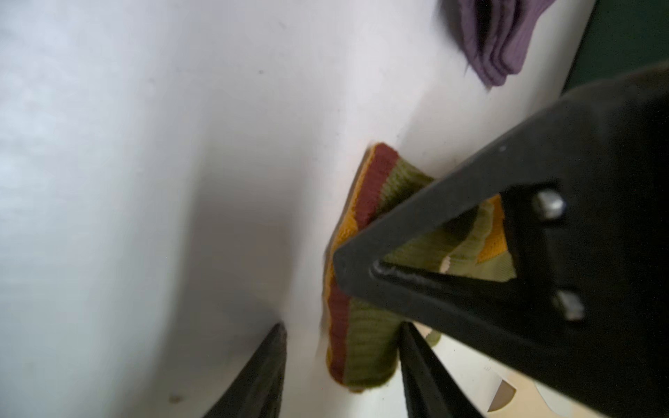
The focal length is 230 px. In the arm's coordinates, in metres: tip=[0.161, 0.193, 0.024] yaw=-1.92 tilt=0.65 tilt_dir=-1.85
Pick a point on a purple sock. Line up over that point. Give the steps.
Purple sock: at (521, 31)
Going straight down, the gripper lands at: (340, 337)
Gap right in the picture ≈ 0.096 m
Gap up in the picture ≈ 0.107 m
Picture right, in the arm's axes = (cos(yaw), sin(yaw)) = (cos(-1.92), sin(-1.92)) = (-0.342, -0.940)
Picture up, in the arm's axes = (-sin(yaw), cos(yaw)) = (0.940, -0.342)
Move = gap right × picture right + gap up × picture up = 0.096 × (-0.342, -0.940) + 0.107 × (0.940, -0.342) = (0.068, -0.127) m
New position = tip + move = (0.161, 0.193) + (0.068, -0.127) = (0.229, 0.066) m
Distance to move = √(0.068² + (-0.127)²) = 0.144 m
Already lined up (within 0.02 m)? 0.144 ≥ 0.02, so no
